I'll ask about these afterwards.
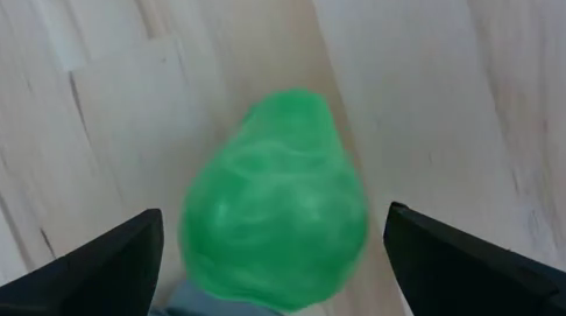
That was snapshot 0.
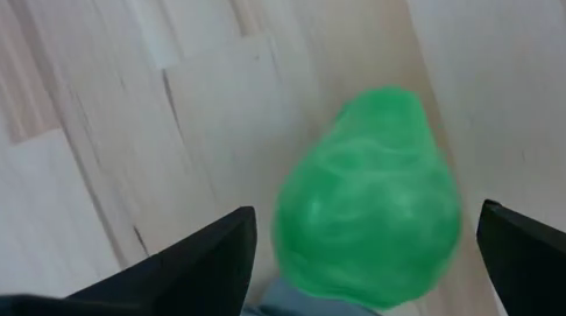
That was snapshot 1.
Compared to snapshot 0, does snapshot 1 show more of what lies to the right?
no
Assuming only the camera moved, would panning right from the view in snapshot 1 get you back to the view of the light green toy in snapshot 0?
yes
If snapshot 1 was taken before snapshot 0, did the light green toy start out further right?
yes
